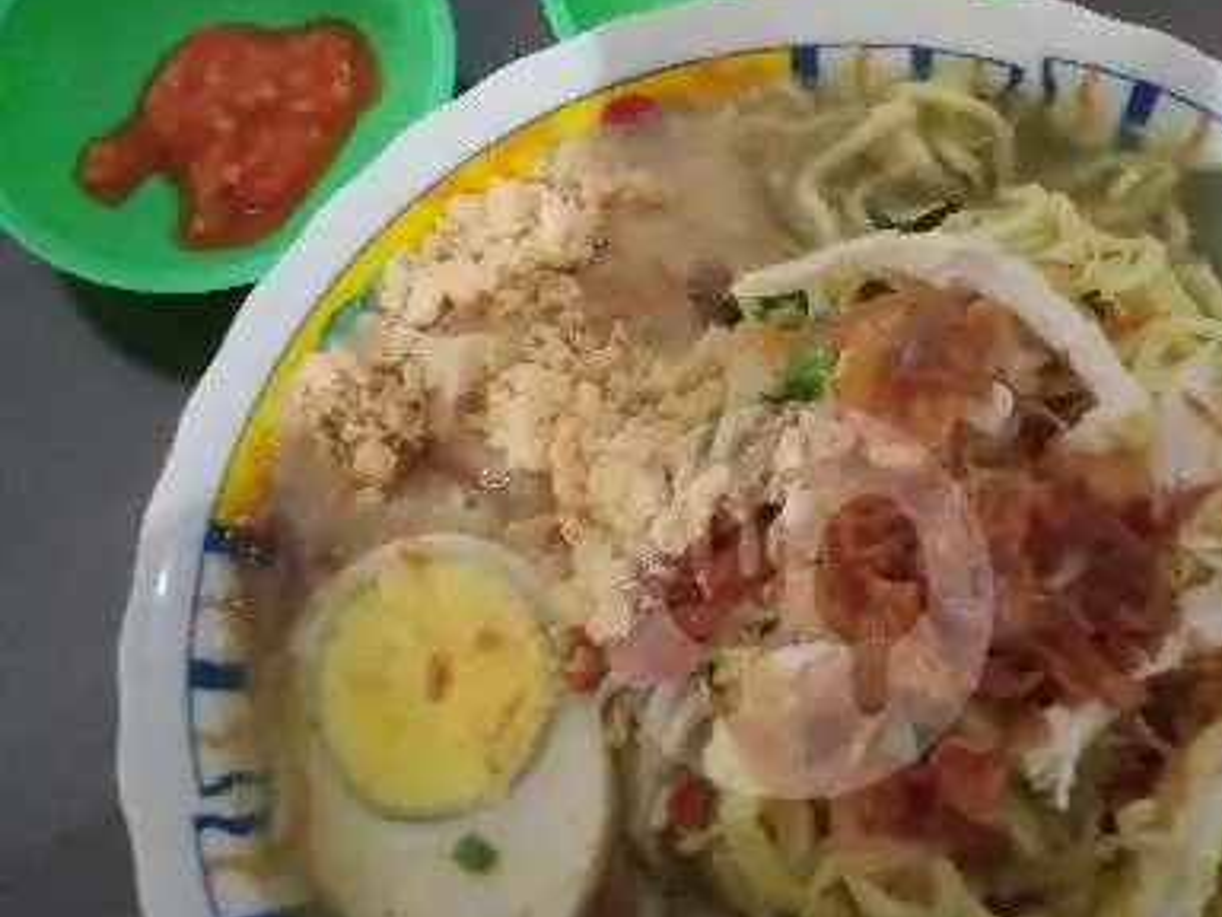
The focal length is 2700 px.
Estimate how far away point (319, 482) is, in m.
0.336
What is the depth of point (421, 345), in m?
0.342
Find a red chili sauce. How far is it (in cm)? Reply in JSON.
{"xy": [237, 125], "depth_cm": 38.4}
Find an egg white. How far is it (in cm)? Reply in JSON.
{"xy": [421, 851], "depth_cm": 32.4}
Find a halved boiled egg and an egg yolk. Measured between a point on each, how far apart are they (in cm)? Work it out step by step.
Halved boiled egg: pixel (447, 759), depth ≈ 32.4 cm
Egg yolk: pixel (434, 686), depth ≈ 32.6 cm
Offset in the image plane ≈ 0.9 cm
Depth offset = 32.6 - 32.4 = 0.2 cm
Total distance = sqrt(offset in the image plane^2 + depth offset^2) = sqrt(0.9^2 + 0.2^2) = 0.9 cm
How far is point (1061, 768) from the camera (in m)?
0.319
